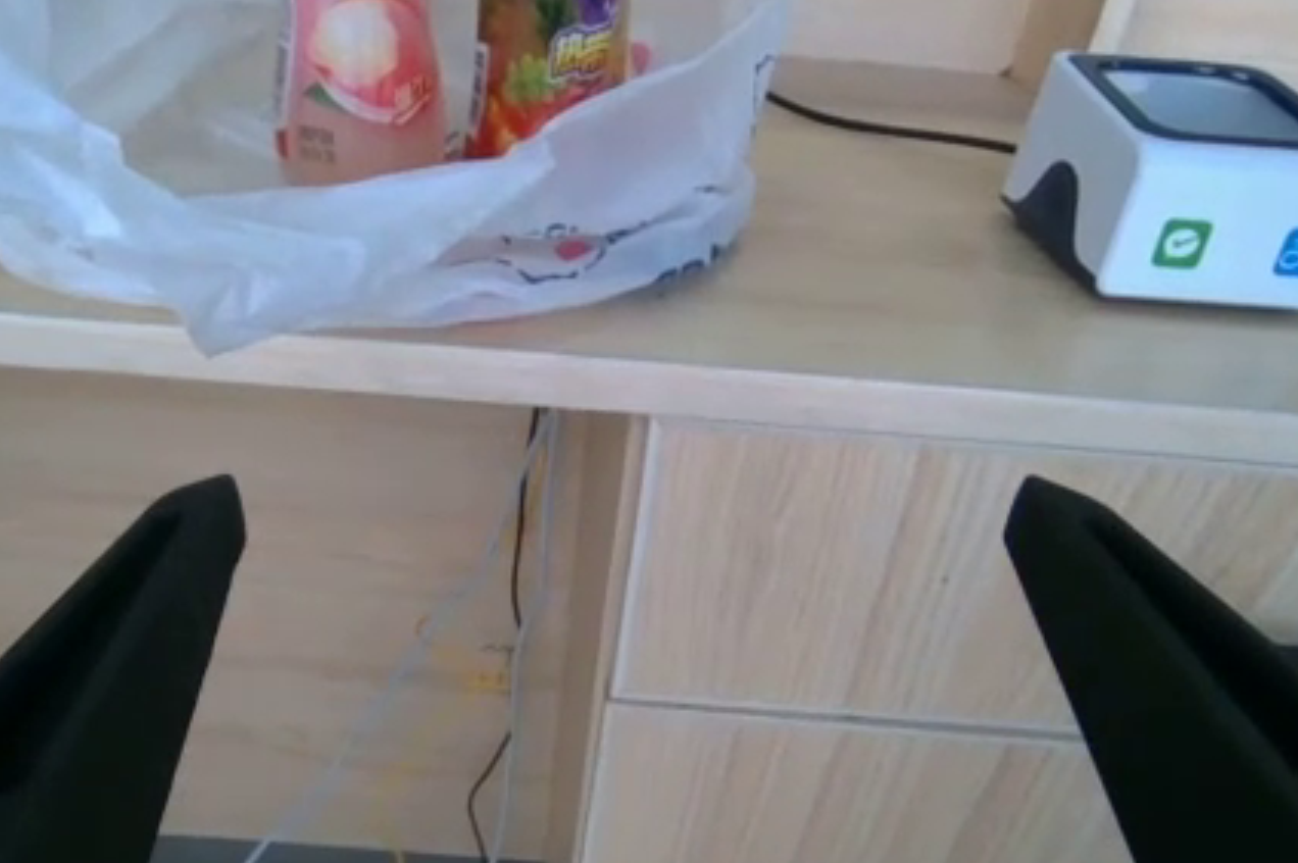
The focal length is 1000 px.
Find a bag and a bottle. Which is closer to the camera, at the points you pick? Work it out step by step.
Bag: at (442, 240), depth ≈ 31.8 cm
Bottle: at (359, 53), depth ≈ 38.7 cm
Compare the depths: 31.8 < 38.7
Closer to the camera: bag
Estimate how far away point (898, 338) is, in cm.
36.2
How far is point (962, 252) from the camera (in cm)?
41.8
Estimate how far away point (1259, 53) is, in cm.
71.4
